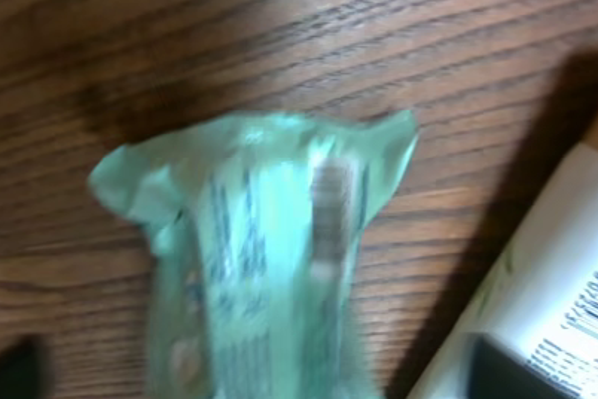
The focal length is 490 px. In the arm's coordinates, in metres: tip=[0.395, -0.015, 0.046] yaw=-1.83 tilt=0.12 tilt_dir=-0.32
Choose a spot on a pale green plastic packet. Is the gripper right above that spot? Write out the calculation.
Pale green plastic packet: pixel (253, 192)
Going straight down, the gripper lands at: (243, 300)
Gap right in the image ≈ 0.002 m
Gap up in the image ≈ 0.026 m
Image right, in the arm's axes = (cos(yaw), sin(yaw)) = (cos(-1.83), sin(-1.83)) = (-0.256, -0.967)
Image up, in the arm's axes = (-sin(yaw), cos(yaw)) = (0.967, -0.256)
Move = gap right · image right + gap up · image up = 0.002 · (-0.256, -0.967) + 0.026 · (0.967, -0.256) = (0.025, -0.009) m
Goal = tip + move = (0.395, -0.015) + (0.025, -0.009) = (0.420, -0.024) m
Length of the move = √(0.025² + (-0.009)²) = 0.027 m
Lined up (within 0.02 m)? 0.027 ≥ 0.02, so no
